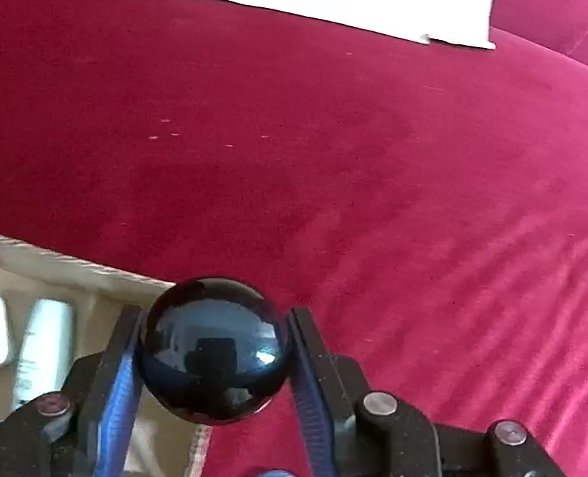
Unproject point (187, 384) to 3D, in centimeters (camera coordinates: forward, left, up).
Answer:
(9.6, 2.3, -3.4)

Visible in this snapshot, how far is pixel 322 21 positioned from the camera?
0.309 metres

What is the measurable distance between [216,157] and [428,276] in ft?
0.492

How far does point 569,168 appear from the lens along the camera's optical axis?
317 mm

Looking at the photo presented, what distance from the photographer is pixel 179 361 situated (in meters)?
0.096

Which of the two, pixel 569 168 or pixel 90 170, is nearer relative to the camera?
pixel 90 170

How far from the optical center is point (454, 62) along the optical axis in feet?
1.061

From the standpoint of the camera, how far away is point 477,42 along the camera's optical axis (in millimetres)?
325

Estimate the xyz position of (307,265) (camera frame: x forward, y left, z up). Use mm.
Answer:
(257, -8, -15)

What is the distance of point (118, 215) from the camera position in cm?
24.6

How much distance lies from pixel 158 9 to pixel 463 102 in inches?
9.47

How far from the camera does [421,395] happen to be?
24.7 cm

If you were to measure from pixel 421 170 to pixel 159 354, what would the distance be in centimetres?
23.3

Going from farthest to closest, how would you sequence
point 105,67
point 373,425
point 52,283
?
1. point 105,67
2. point 52,283
3. point 373,425

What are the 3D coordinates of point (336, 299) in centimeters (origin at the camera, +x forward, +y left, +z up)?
(25.4, -2.5, -3.5)

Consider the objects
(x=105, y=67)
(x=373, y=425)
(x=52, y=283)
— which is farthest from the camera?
(x=105, y=67)

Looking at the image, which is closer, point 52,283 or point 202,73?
point 52,283

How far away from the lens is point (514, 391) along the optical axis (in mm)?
257

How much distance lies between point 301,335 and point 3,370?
195 mm

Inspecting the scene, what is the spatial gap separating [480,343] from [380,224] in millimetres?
101

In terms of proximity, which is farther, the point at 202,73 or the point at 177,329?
the point at 202,73

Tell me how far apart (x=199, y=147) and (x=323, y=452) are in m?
0.218

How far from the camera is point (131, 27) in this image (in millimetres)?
278
